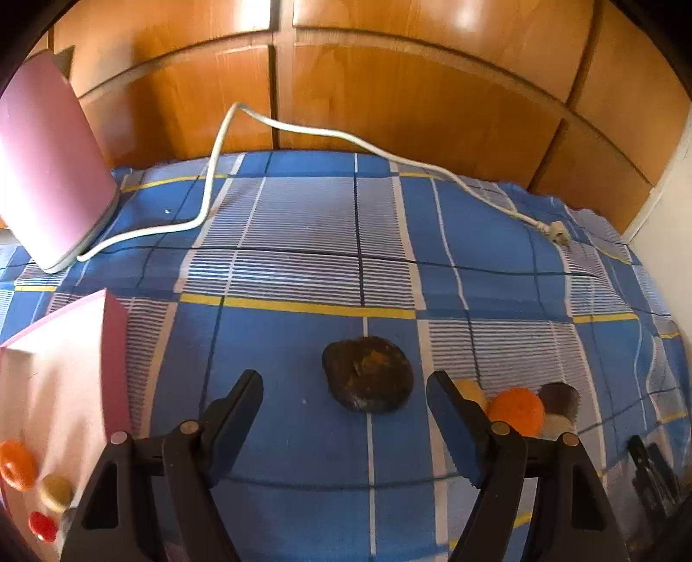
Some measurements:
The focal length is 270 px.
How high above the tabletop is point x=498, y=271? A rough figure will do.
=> Approx. 0 millimeters.
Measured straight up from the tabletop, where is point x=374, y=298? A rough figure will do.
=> Approx. 0 millimeters.
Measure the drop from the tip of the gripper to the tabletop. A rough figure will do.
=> Approx. 19 millimeters.
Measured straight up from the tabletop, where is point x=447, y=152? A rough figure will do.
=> Approx. 20 millimeters.
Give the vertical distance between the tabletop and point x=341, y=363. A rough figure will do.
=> Approx. 21 millimeters.
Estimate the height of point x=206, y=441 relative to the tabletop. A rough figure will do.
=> Approx. 69 millimeters.
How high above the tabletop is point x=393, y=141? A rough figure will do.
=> Approx. 19 millimeters.
